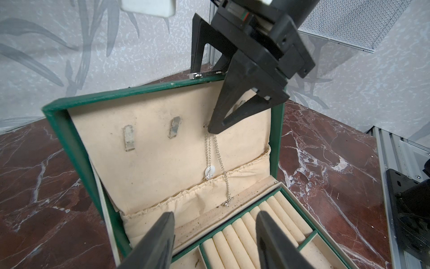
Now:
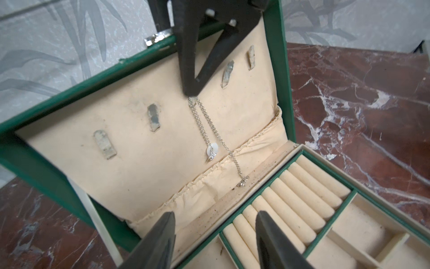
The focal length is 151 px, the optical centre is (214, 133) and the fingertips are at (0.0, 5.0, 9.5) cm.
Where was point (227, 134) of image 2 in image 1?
[225, 157]
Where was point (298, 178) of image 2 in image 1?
[274, 210]
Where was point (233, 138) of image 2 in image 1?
[228, 161]
